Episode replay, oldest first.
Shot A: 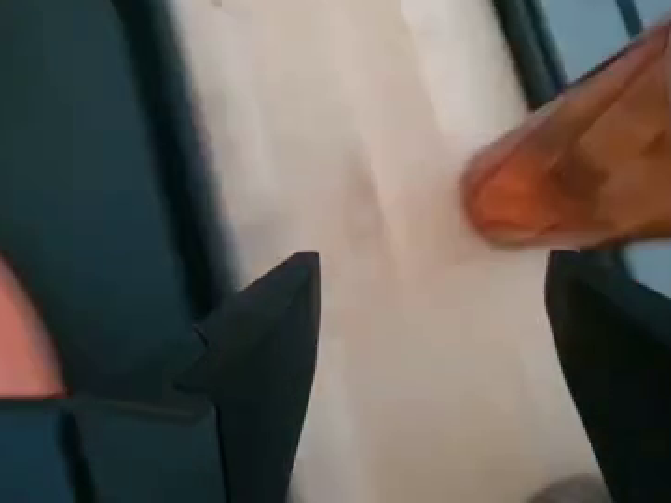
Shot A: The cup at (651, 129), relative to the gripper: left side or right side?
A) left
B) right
B
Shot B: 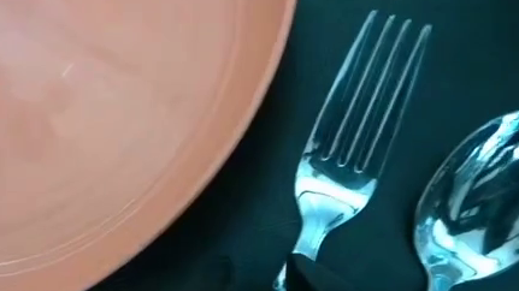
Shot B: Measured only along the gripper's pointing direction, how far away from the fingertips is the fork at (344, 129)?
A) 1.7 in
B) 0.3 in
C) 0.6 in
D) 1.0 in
A
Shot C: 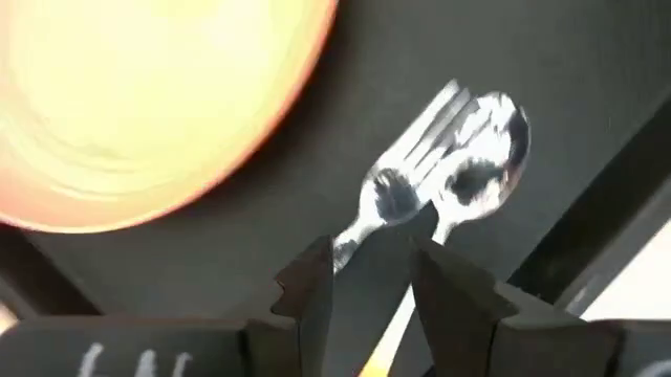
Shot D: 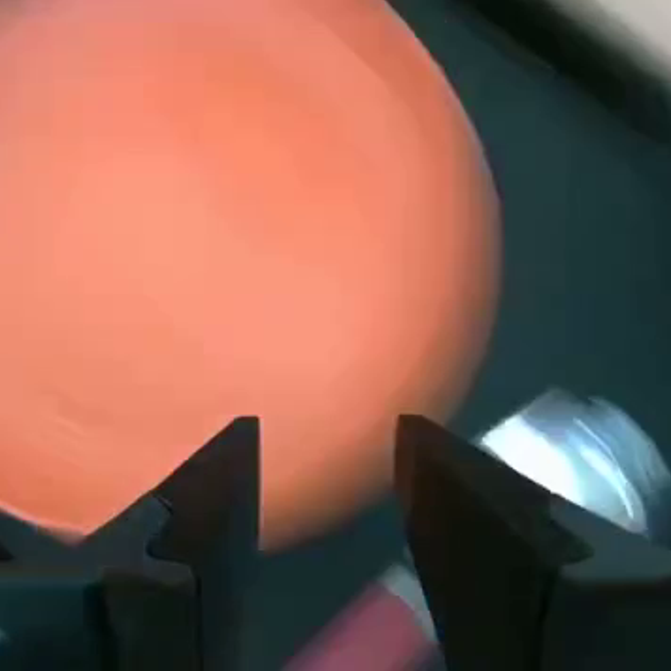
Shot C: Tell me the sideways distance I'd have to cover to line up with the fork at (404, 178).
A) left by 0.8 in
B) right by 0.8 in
B
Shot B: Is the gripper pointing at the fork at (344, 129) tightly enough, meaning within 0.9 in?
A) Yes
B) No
B
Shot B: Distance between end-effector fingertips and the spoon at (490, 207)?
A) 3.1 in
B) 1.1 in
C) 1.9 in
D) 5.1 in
A
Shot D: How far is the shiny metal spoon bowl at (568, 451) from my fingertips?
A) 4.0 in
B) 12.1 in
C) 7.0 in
C
